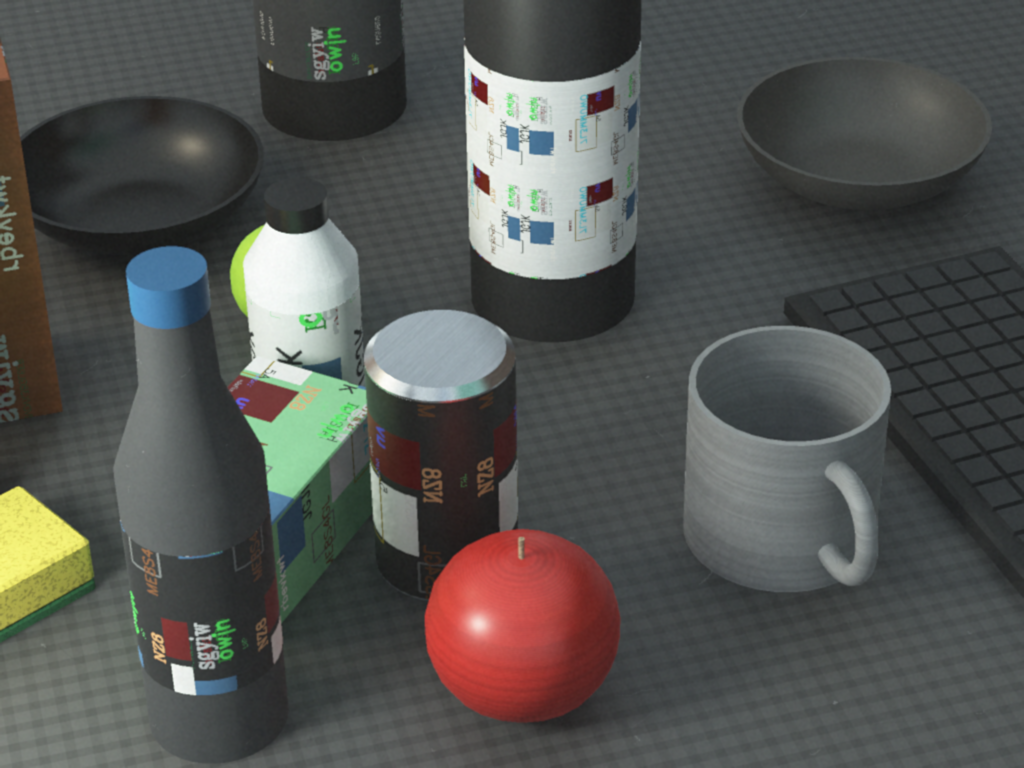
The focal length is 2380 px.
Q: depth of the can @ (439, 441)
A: Approximately 102.2 cm.
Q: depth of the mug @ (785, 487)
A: Approximately 105.0 cm.
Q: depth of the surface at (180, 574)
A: Approximately 94.1 cm.
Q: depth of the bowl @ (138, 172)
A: Approximately 137.6 cm.
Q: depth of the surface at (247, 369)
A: Approximately 112.9 cm.
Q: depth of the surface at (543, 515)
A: Approximately 113.2 cm.
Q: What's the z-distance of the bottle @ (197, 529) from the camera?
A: Approximately 92.7 cm.
